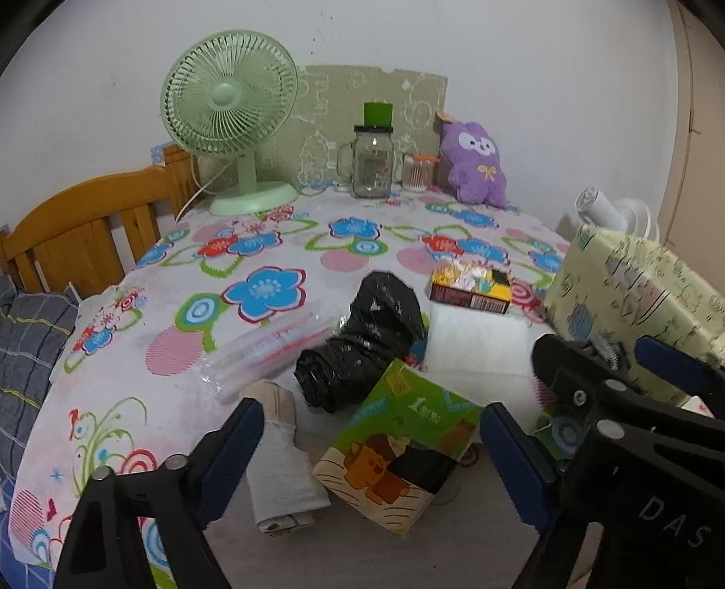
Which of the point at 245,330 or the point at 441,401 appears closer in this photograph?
the point at 441,401

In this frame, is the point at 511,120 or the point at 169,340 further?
the point at 511,120

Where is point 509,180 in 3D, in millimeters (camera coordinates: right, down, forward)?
(390, -316, 692)

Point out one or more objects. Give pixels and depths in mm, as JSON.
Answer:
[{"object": "black plastic bag roll", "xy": [367, 340], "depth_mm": 183}, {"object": "tabletop", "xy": [251, 253], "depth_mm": 347}, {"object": "rolled beige cloth", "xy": [280, 466], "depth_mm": 120}, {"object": "green tissue pack", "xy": [399, 459], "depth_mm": 114}]

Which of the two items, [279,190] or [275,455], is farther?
[279,190]

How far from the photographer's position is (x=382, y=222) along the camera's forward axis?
0.432 m

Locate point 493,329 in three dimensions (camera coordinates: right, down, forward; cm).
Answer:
(8.4, 2.1, 17.8)

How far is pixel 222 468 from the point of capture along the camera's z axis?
0.068 meters

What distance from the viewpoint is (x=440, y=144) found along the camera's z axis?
62.4 cm

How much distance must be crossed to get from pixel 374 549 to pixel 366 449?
5.2 cm

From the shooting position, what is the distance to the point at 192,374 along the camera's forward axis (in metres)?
0.186

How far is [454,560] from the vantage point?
0.302 feet

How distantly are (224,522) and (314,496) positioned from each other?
2.15 inches

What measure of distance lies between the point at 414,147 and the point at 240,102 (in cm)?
41.6

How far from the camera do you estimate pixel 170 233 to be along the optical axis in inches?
16.64

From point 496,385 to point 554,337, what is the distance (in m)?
0.065

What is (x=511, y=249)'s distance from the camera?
1.261 feet

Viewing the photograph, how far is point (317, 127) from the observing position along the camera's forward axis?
0.574 m
